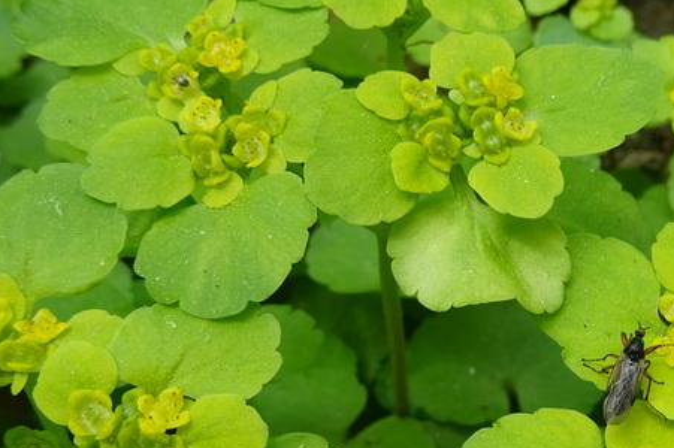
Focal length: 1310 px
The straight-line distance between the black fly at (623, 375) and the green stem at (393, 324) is 3 centimetres.
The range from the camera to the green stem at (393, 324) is 13 centimetres.
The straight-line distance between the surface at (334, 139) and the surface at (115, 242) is 2 centimetres.
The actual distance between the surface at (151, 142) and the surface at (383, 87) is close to 2 centimetres.
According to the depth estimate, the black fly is 10 centimetres from the camera.
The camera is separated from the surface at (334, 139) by 11 centimetres.
